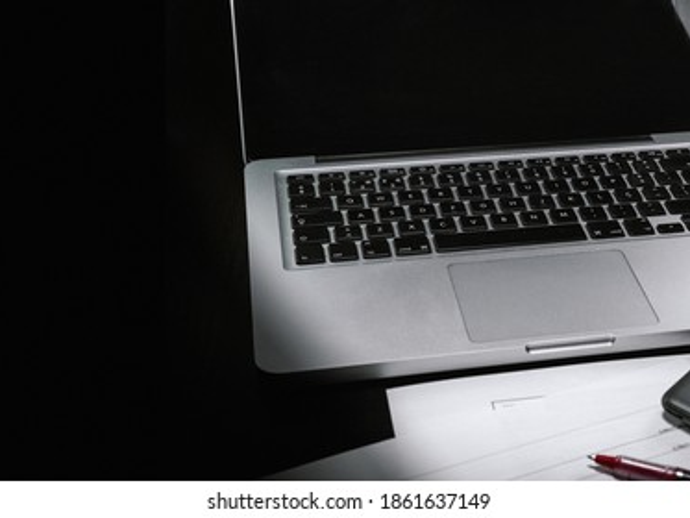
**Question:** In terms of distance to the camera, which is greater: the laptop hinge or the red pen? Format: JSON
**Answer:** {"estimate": "laptop hinge"}

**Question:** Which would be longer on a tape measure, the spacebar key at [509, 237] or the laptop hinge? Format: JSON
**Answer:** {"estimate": "laptop hinge"}

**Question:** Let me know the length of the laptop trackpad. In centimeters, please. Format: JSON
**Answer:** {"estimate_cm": 10.8}

